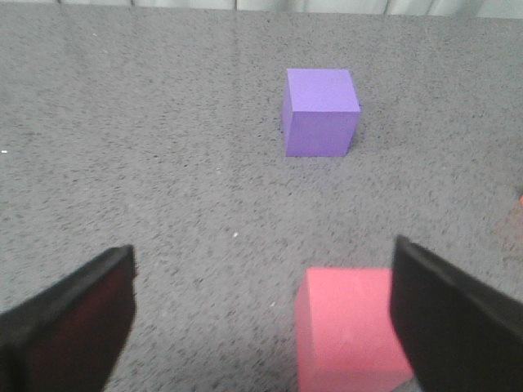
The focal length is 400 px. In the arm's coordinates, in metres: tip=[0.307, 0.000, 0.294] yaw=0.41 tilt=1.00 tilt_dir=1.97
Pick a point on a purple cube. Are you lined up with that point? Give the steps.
Purple cube: pixel (320, 110)
Where the gripper would land if lowered vertically: below the picture
Gap right in the picture ≈ 0.057 m
Gap up in the picture ≈ 0.214 m
Picture right, in the arm's axes = (cos(yaw), sin(yaw)) = (cos(0.41), sin(0.41)) = (0.917, 0.399)
Picture up, in the arm's axes = (-sin(yaw), cos(yaw)) = (-0.399, 0.917)
Move = gap right × picture right + gap up × picture up = 0.057 × (0.917, 0.399) + 0.214 × (-0.399, 0.917) = (-0.033, 0.219) m
New position = tip + move = (0.307, 0.000) + (-0.033, 0.219) = (0.274, 0.219) m
Distance to move = √((-0.033)² + 0.219²) = 0.221 m
Lined up (within 0.02 m)? 0.221 ≥ 0.02, so no
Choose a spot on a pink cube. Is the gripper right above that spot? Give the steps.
Pink cube: pixel (349, 347)
Where the gripper would land if lowered vertically: below the picture
Gap right in the picture ≈ 0.059 m
Gap up in the picture ≈ 0.019 m
Picture right, in the arm's axes = (cos(yaw), sin(yaw)) = (cos(0.41), sin(0.41)) = (0.917, 0.399)
Picture up, in the arm's axes = (-sin(yaw), cos(yaw)) = (-0.399, 0.917)
Move = gap right × picture right + gap up × picture up = 0.059 × (0.917, 0.399) + 0.019 × (-0.399, 0.917) = (0.047, 0.041) m
New position = tip + move = (0.307, 0.000) + (0.047, 0.041) = (0.354, 0.041) m
Distance to move = √(0.047² + 0.041²) = 0.062 m
Lined up (within 0.02 m)? 0.062 ≥ 0.02, so no
